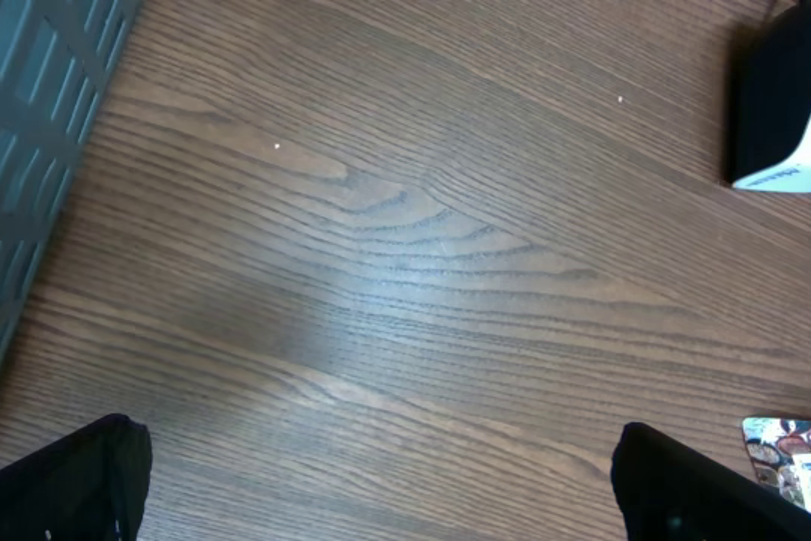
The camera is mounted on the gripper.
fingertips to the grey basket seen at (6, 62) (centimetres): 15
